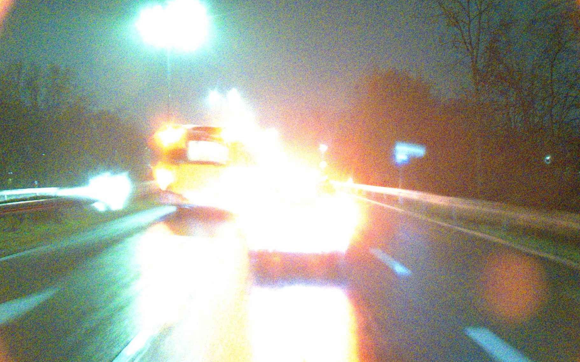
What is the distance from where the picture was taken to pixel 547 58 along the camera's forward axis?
108 feet

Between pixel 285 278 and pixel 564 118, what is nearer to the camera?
pixel 285 278

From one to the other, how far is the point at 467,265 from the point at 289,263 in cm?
327

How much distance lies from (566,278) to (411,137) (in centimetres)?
2018

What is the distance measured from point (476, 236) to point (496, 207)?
4.55ft

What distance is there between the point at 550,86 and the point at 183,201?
2600 cm

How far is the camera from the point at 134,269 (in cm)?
833

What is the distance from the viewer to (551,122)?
32.7 metres

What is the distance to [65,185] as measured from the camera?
46.6 metres

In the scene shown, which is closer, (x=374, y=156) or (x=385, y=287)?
(x=385, y=287)

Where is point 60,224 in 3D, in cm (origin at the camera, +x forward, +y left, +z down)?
(1408, 625, 115)

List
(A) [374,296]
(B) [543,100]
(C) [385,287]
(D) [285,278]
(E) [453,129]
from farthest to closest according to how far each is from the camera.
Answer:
(B) [543,100]
(E) [453,129]
(D) [285,278]
(C) [385,287]
(A) [374,296]

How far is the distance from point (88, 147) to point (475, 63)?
37.2m

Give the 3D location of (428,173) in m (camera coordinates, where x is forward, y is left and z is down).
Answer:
(27.68, -7.50, -0.36)

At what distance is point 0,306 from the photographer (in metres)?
5.91

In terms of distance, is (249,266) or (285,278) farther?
(249,266)

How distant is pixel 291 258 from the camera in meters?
8.21

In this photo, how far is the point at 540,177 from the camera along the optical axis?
21.8 meters

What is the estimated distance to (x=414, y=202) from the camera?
27653 mm

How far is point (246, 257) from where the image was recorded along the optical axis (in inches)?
339

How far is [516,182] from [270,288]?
17.7 meters

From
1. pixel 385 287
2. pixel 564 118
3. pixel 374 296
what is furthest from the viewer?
pixel 564 118

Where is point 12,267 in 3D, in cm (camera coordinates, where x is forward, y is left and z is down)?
(855, 459, 136)
